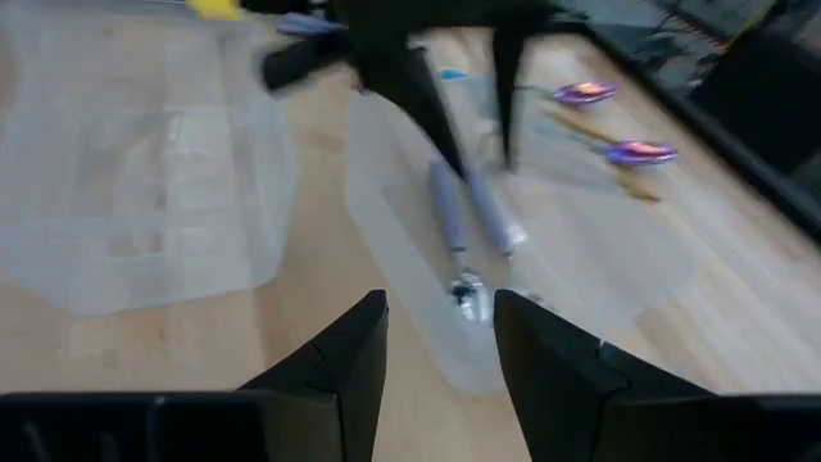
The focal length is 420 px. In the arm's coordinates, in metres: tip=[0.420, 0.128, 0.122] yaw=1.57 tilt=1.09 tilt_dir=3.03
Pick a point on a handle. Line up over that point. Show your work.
Handle: pixel (443, 188)
Where the gripper would land: (374, 449)
Offset right in the image ≈ 0.046 m
Offset up in the image ≈ 0.197 m
Image right, in the arm's axes = (cos(yaw), sin(yaw)) = (cos(1.57), sin(1.57)) = (0.001, 1.000)
Image up, in the arm's axes = (-sin(yaw), cos(yaw)) = (-1.000, 0.001)
Move = offset right × image right + offset up × image up = 0.046 × (0.001, 1.000) + 0.197 × (-1.000, 0.001) = (-0.197, 0.046) m
Goal = tip + move = (0.420, 0.128) + (-0.197, 0.046) = (0.223, 0.174) m
Length of the move = √((-0.197)² + 0.046²) = 0.202 m
Lined up already (within 0.02 m)? 0.202 ≥ 0.02, so no
